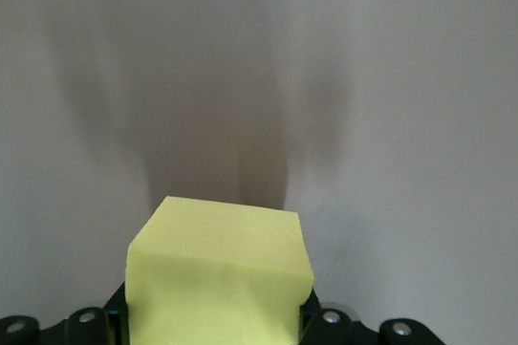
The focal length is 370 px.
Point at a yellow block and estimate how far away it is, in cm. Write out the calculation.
Pixel: (219, 279)
Endpoints: (126, 287), (308, 295)
Apparent span = sqrt((308 - 126)**2 + (295 - 287)**2) = 182 px
True span ~ 5.9 cm
Distance = focal length * true span / apparent span = 370 * 5.9 / 182 = 12.0 cm
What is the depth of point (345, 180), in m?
0.19
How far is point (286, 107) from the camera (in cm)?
18.5
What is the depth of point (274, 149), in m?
0.19
